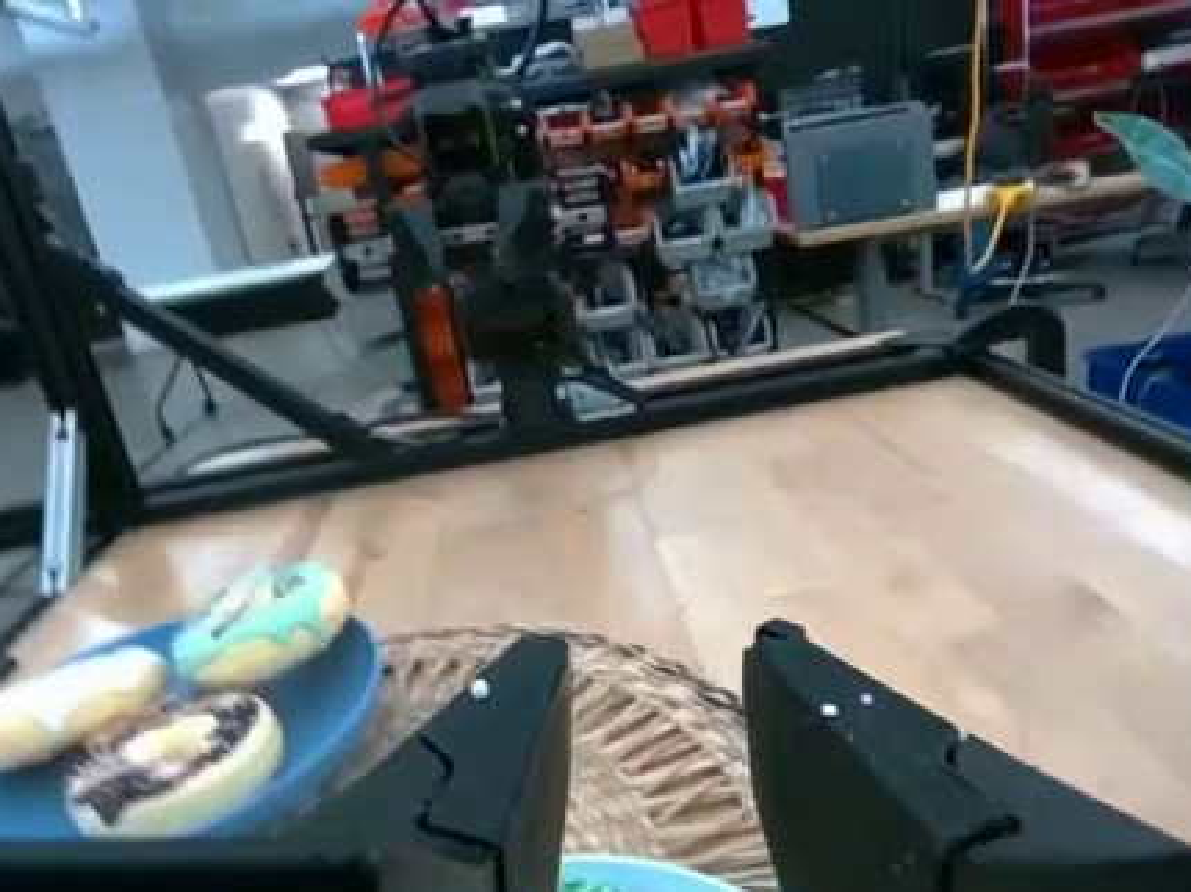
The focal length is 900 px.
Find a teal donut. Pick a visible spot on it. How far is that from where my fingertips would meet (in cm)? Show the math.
Where the fingertips would meet: at (661, 660), depth ≈ 10.9 cm
Teal donut: at (267, 624), depth ≈ 38.8 cm
Ahead = object depth - fingertip depth = 38.8 - 10.9 = 27.9 cm
Right of the fingertips ≈ -14.3 cm
Down from the fingertips ≈ 3.2 cm
Total distance = sqrt(ahead^2 + right^2 + down^2) = sqrt(27.9^2 + (-14.3)^2 + 3.2^2) = 31.5 cm
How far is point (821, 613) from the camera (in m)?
0.395
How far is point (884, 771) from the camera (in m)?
0.069
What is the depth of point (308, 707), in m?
0.377
